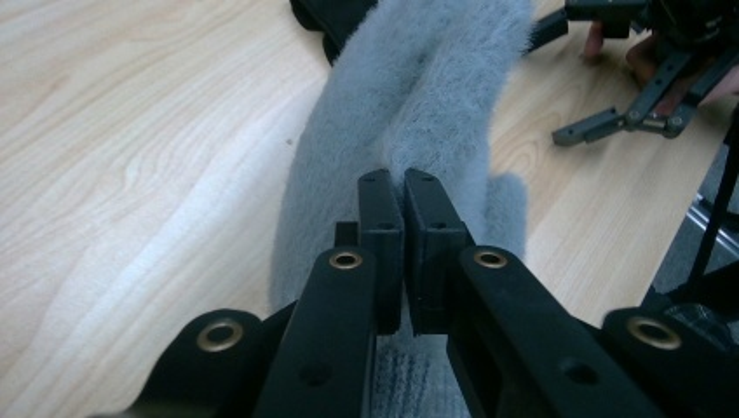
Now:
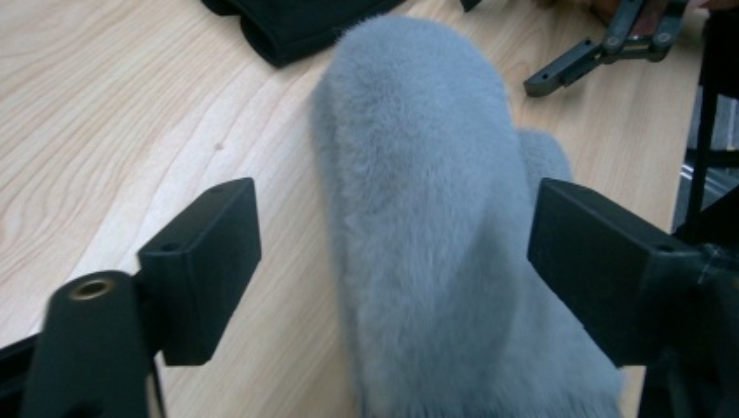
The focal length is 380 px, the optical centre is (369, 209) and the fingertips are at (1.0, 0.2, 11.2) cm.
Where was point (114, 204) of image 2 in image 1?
[204, 173]
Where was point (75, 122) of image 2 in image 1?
[185, 102]
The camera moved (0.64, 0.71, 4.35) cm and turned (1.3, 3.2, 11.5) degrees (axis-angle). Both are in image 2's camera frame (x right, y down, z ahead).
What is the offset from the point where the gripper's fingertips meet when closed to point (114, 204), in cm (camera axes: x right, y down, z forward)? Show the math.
Match in image 1: (204, 173)
Lens distortion: small
Without the rotation = (204, 173) rotated by (-1.3, -3.2, -11.5) degrees = (175, 217)
Disparity in x = 175 − 114 = 61 px
Pixels from centre = 175 − 369 = -194 px
Depth = (focal length × move right − pixels from centre × move ahead) ÷ disparity = (380 × 0.64 − (-194) × 4.35) ÷ 61 = (243.2 − (-843.9)) ÷ 61 = 1087.1 ÷ 61 = 17.8 cm
Right of the camera ≈ -12.1 cm
Down from the camera ≈ -0.2 cm
From the fingertips = (right, down, depth) − fingertips = (-12.1, -0.2, 17.8) − (1.0, 0.2, 11.2) = (-13.1, -0.4, 6.6) cm
Between the fingers? no
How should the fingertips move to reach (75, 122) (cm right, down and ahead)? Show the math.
Match in image 1: (185, 102)
Lens distortion: small
Without the rotation = (185, 102) rotated by (-1.3, -3.2, -11.5) degrees = (142, 150)
Disparity in x = 142 − 75 = 67 px
Pixels from centre = 142 − 369 = -227 px
Depth = (focal length × move right − pixels from centre × move ahead) ÷ disparity = (380 × 0.64 − (-227) × 4.35) ÷ 67 = (243.2 − (-987.45)) ÷ 67 = 1230.65 ÷ 67 = 18.4 cm
Right of the camera ≈ -14.4 cm
Down from the camera ≈ -4.3 cm
From the fingertips = (right, down, depth) − fingertips = (-14.4, -4.3, 18.4) − (1.0, 0.2, 11.2) = (-15.4, -4.5, 7.2) cm
Between the fingers? no
